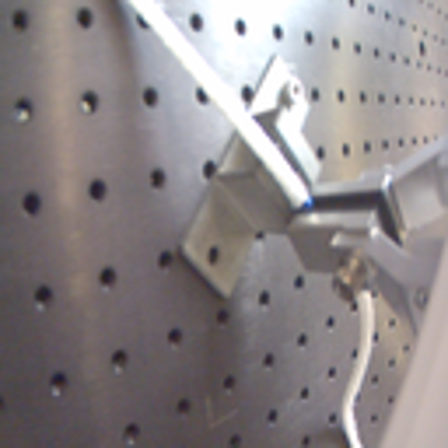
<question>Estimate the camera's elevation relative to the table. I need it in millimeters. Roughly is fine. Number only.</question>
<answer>130</answer>
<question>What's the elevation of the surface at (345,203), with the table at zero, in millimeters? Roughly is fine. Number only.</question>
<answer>56</answer>
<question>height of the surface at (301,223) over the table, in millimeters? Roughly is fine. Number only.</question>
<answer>43</answer>
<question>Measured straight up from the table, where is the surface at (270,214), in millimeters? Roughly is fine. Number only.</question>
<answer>21</answer>
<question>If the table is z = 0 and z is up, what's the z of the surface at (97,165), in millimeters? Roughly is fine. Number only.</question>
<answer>0</answer>
